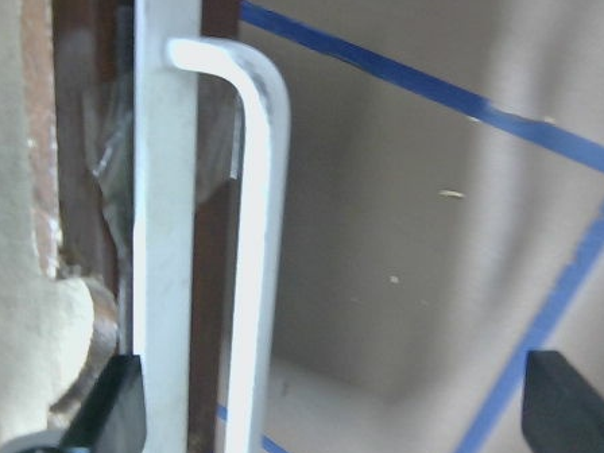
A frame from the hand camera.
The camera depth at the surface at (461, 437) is 12.5 in.
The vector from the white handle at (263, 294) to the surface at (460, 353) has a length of 6.7 in.
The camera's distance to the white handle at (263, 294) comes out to 6.5 in.
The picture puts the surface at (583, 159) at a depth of 10.0 in.
